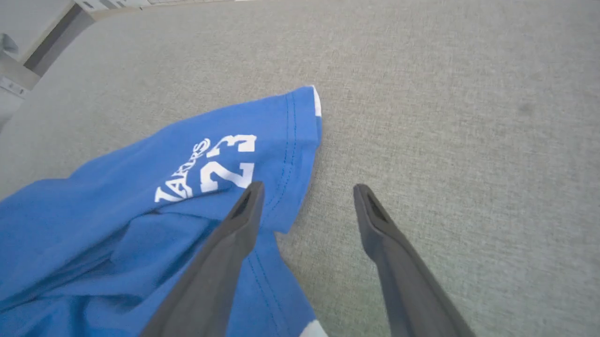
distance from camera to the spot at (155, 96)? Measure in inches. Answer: ~9.3 inches.
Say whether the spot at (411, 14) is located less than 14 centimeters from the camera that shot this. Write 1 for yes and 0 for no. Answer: 0
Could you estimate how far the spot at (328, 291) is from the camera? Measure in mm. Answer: ~127 millimeters.
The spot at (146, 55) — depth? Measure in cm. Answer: ~28.1 centimeters.
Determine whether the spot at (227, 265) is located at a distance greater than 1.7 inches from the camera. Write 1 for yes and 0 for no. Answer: 1
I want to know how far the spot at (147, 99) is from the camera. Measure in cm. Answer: ~23.7 centimeters.
